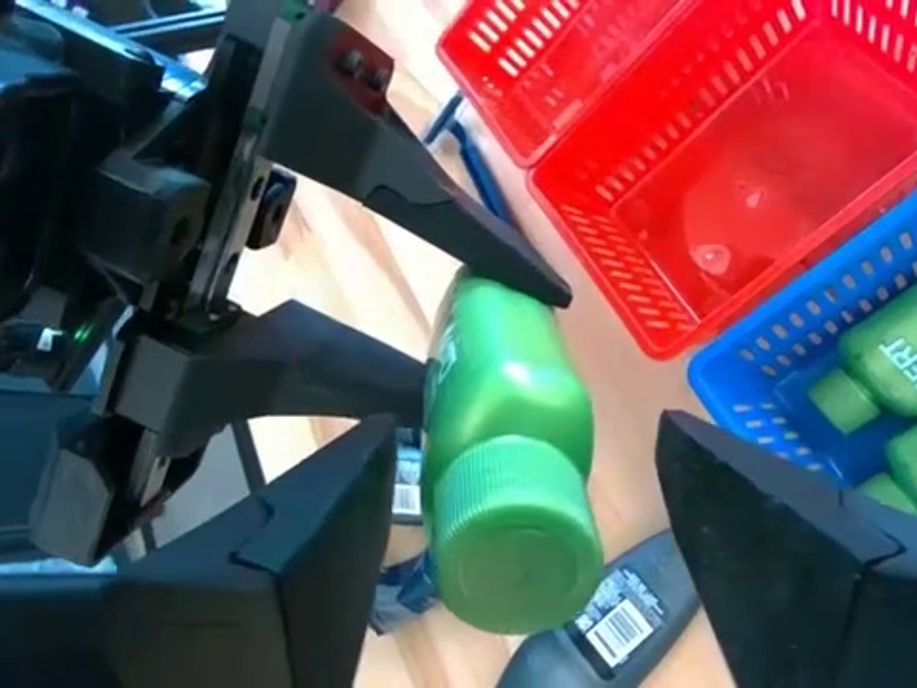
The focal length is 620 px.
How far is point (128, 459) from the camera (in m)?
0.151
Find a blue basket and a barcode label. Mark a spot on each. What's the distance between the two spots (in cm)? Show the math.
Blue basket: pixel (753, 373), depth ≈ 24.3 cm
Barcode label: pixel (621, 631), depth ≈ 25.3 cm
Difference across the image ≈ 11.7 cm
Depth difference = 25.3 - 24.3 = 1.0 cm
Distance = √(difference across the image² + depth difference²) = √(11.7² + 1.0²) = 11.7 cm
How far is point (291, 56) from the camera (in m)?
0.119
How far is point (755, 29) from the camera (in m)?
0.270
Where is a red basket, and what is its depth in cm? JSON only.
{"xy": [723, 127], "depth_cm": 29.1}
